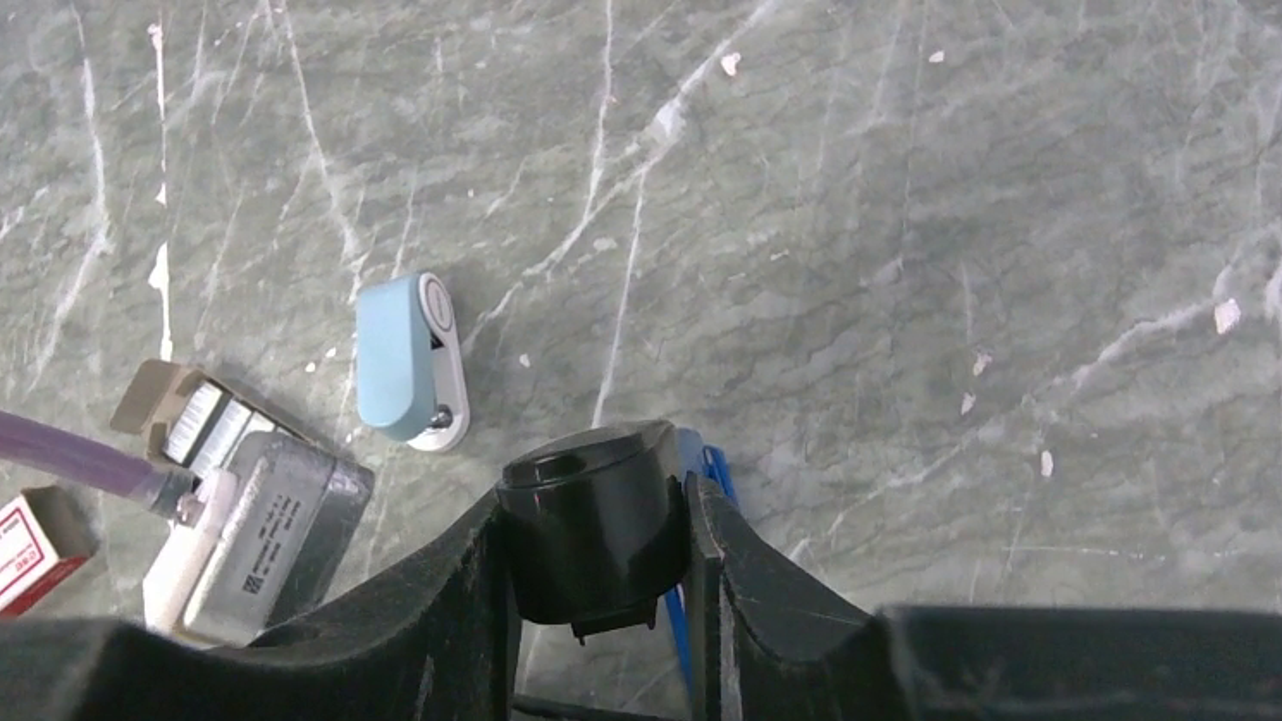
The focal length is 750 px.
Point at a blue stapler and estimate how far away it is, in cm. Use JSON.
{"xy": [406, 360], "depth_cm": 25.8}
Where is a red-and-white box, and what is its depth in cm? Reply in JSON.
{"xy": [2, 568], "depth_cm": 30.4}
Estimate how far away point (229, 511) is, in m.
0.146
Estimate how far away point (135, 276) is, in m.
0.333
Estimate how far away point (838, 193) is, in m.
0.276
